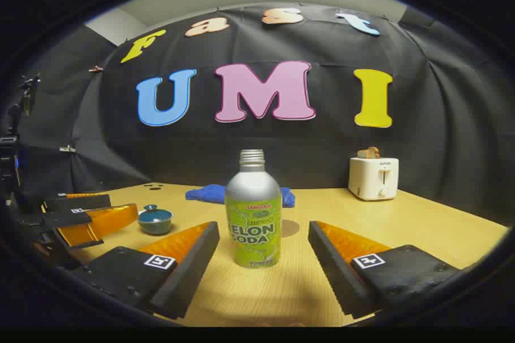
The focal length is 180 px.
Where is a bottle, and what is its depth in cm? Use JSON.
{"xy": [253, 211], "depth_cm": 19.2}
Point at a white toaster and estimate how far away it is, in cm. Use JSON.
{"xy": [373, 178], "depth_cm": 50.5}
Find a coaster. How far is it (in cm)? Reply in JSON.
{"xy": [290, 228], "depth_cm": 36.5}
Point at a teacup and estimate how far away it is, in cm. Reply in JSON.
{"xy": [155, 220], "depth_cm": 27.9}
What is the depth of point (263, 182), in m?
0.200
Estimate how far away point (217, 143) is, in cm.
70.6
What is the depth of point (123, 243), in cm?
22.6
